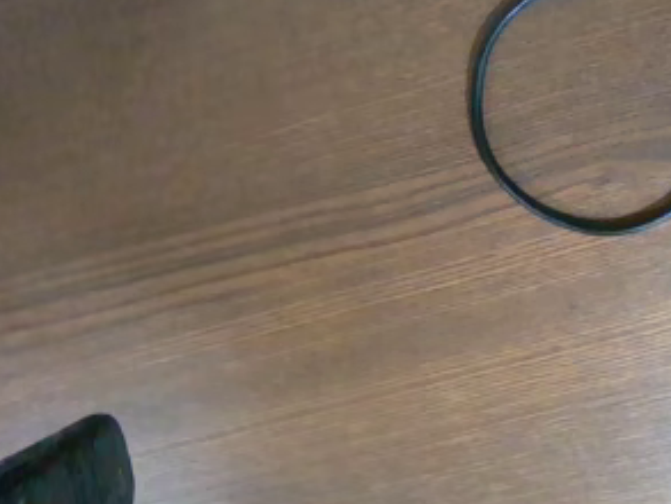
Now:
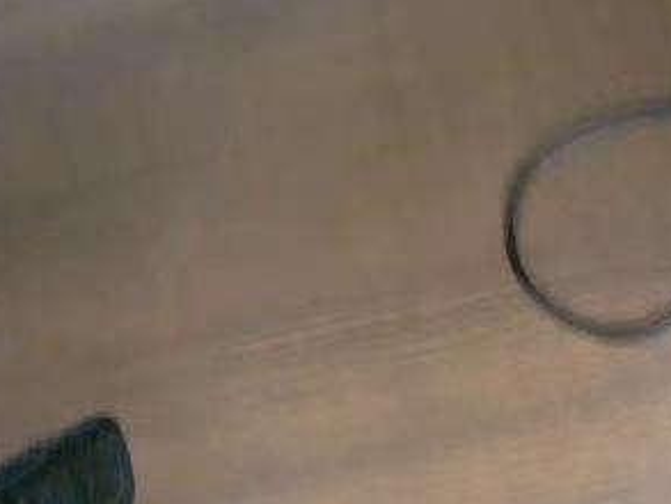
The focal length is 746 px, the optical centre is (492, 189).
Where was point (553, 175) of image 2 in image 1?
[526, 29]
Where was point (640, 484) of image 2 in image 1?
[625, 386]
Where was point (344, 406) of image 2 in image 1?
[287, 309]
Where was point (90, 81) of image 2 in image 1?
out of view
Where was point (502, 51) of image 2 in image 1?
out of view
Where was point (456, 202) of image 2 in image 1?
[407, 66]
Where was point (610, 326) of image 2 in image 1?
[595, 213]
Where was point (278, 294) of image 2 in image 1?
[197, 182]
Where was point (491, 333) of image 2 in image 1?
[454, 223]
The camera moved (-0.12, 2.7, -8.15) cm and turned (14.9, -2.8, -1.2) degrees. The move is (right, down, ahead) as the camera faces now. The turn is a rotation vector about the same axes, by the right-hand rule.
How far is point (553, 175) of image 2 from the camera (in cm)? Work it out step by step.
In image 1: (526, 29)
Lens distortion: small
Without the rotation = (526, 29) rotated by (-14.9, 2.8, 1.2) degrees = (563, 226)
Shift in y = 226 - 175 = 51 px
Pixels from centre = 226 - 189 = 37 px
Depth = (focal length × move down - pixels from centre × move ahead) / shift = (746 × 2.7 - 37 × (-8.15)) / 51 = (2014.2 - (-301.55)) / 51 = 2315.75 / 51 = 45.4 cm
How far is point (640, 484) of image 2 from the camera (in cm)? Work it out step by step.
In image 1: (625, 386)
Lens distortion: small
Without the rotation = (625, 386) rotated by (-14.9, 2.8, 1.2) degrees = (674, 622)
Shift in y = 622 - 484 = 138 px
Pixels from centre = 622 - 189 = 433 px
Depth = (focal length × move down - pixels from centre × move ahead) / shift = (746 × 2.7 - 433 × (-8.15)) / 138 = (2014.2 - (-3528.95)) / 138 = 5543.15 / 138 = 40.2 cm
